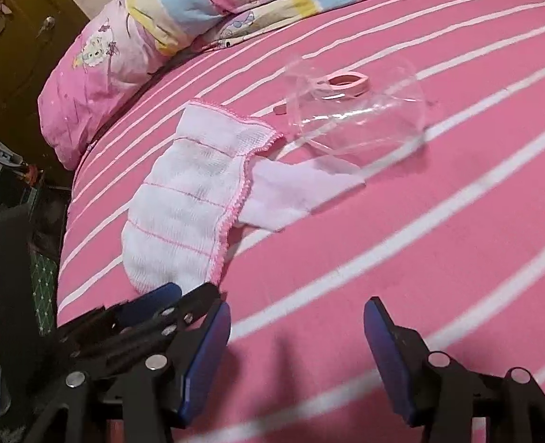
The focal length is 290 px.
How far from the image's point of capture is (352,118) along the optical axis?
243 millimetres

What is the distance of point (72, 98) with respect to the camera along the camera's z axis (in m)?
0.45

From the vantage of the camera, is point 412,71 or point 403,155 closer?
point 403,155

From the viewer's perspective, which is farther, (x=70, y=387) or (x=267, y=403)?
(x=267, y=403)

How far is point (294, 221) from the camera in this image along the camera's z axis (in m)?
0.21

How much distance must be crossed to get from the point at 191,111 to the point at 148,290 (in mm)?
182

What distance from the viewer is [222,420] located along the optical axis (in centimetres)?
16.1

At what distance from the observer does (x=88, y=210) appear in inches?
14.74

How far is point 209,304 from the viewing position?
185 mm

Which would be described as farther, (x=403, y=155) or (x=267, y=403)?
(x=403, y=155)

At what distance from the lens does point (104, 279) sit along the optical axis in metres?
0.28

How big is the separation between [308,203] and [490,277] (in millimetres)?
137

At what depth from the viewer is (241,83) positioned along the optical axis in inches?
13.87

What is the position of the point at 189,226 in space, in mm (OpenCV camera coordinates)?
(-67, 4, 229)

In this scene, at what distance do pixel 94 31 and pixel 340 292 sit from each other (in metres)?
0.66

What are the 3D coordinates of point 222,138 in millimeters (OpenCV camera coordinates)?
(-47, -77, 259)

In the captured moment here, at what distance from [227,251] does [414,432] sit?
0.601 ft

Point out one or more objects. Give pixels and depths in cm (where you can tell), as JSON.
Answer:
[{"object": "white tissue", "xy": [296, 194], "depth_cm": 21.9}, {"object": "pink striped bed sheet", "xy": [484, 237], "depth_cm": 14.5}, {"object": "yellow door", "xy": [11, 23]}, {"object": "pink clothes peg", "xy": [348, 82], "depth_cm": 26.4}, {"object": "pink pillow", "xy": [107, 66], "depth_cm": 43.5}, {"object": "clear plastic wrapper", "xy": [362, 119]}]
